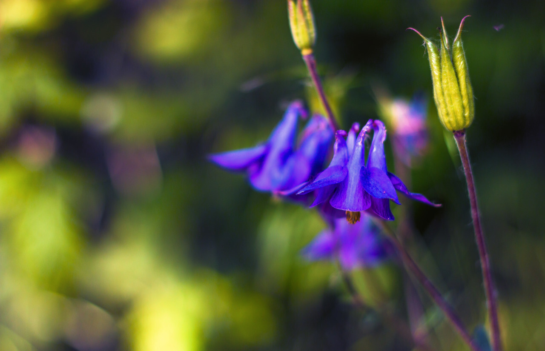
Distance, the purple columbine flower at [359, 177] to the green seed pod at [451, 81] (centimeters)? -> Approximately 3.7 centimeters.
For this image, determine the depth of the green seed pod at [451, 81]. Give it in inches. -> Approximately 5.3 inches.
